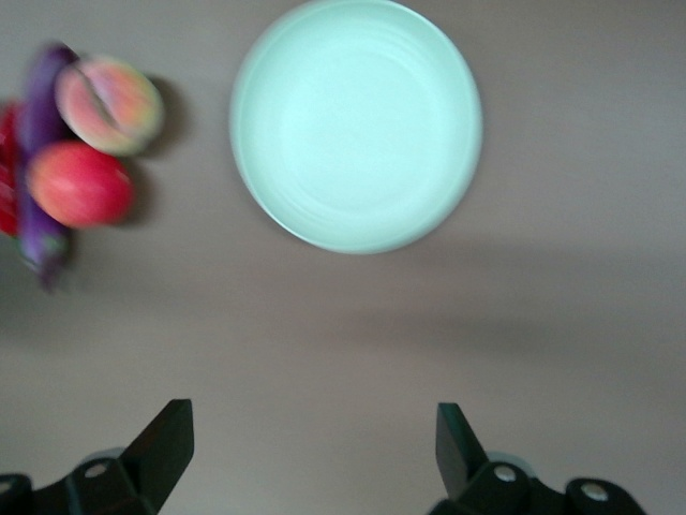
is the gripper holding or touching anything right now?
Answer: No, the jaws are open and nothing is between them.
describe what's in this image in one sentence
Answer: A pale mint-green plate sits on a grey surface, with a purple eggplant-like item, a peach-like fruit, a round red fruit and another red item at the left, and two black gripper fingers at the bottom.
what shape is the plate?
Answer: round, like a disc
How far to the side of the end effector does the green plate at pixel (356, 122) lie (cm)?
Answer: Right 2.4 centimeters
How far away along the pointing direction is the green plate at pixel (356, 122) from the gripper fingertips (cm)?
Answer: Around 25.8 centimeters
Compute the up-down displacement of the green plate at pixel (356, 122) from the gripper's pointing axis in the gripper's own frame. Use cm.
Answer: Up 16.3 centimeters
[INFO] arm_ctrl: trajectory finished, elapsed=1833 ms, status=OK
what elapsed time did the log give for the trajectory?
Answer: The log gives an elapsed time of 1833 ms.
